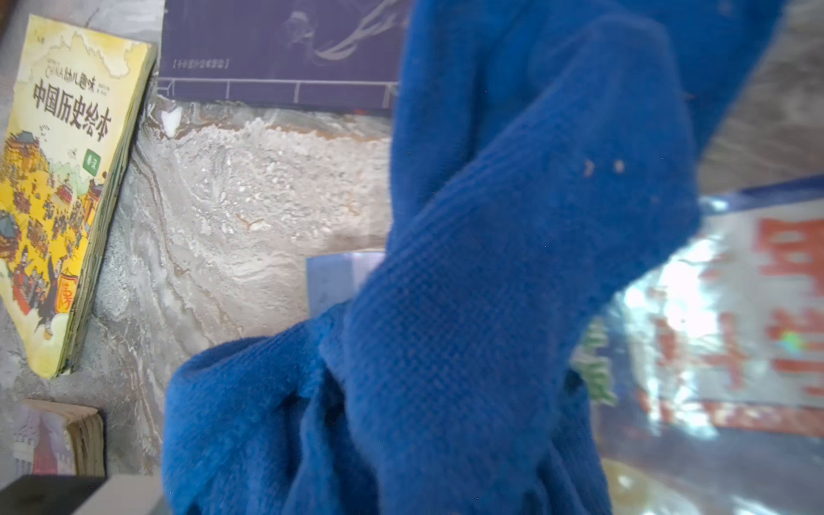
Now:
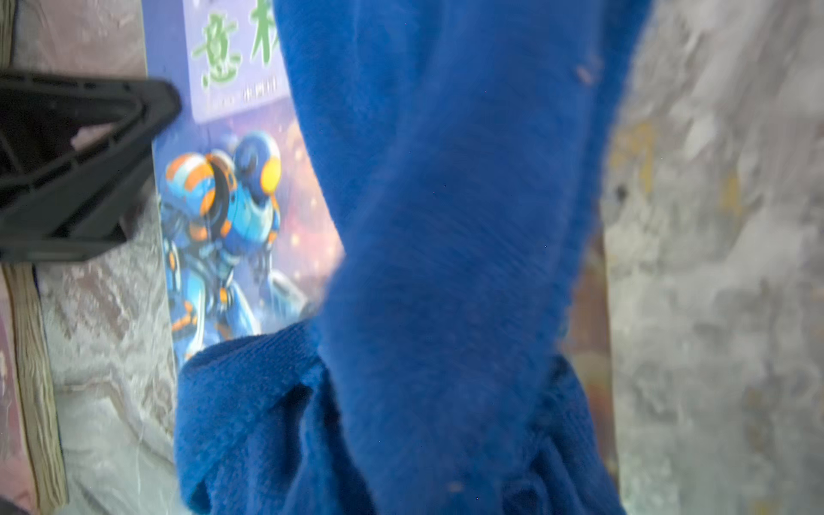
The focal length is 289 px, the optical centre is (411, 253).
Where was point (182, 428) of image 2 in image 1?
moved
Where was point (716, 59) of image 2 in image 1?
out of view
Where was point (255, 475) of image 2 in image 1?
moved
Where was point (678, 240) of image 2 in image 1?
out of view
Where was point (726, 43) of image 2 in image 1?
out of view
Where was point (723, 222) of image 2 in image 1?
out of view
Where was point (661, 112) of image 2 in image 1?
out of view
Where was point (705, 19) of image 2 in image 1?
out of view
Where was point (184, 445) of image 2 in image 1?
moved
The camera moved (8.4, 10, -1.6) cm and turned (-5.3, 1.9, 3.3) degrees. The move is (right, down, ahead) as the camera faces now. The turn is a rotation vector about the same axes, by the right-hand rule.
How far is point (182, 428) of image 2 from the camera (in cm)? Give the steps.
Same point in image 1: it moved, so can't triangulate
Depth ≈ 7.8 cm
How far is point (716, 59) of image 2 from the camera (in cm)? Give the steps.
Same point in image 1: out of view, so can't triangulate
Depth ≈ 8.0 cm
